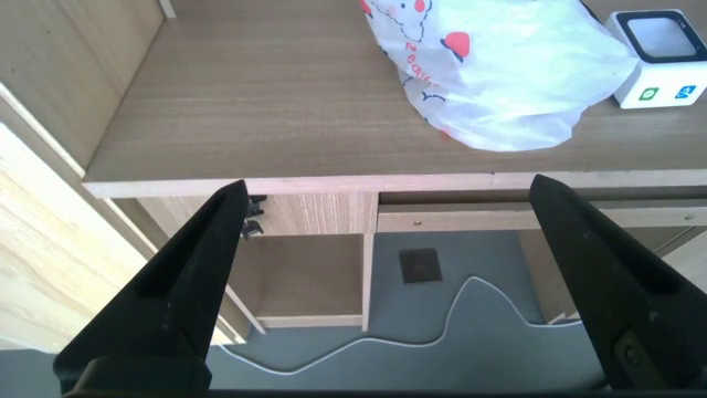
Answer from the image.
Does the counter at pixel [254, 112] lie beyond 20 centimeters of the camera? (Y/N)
Y
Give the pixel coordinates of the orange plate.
I can't find the orange plate in this picture.
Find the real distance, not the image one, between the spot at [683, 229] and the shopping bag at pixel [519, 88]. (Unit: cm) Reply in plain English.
The distance is about 47 centimeters.
